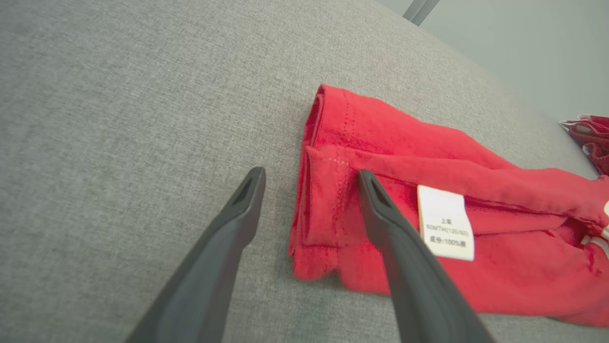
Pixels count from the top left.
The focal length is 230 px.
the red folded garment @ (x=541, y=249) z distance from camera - 15 centimeters.
